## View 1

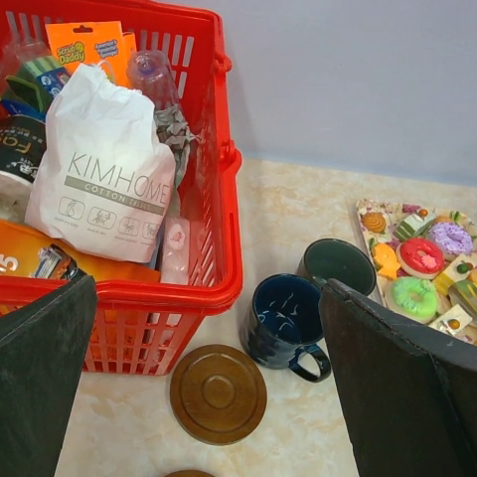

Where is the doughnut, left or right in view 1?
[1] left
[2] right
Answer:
[2]
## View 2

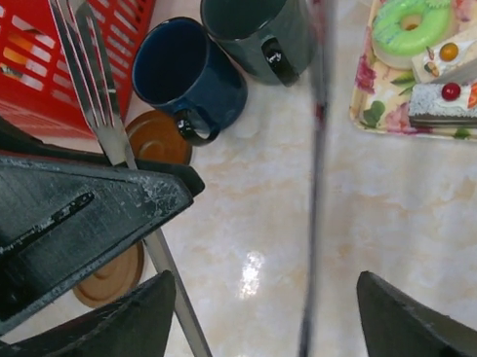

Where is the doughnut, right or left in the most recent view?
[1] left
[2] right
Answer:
[2]
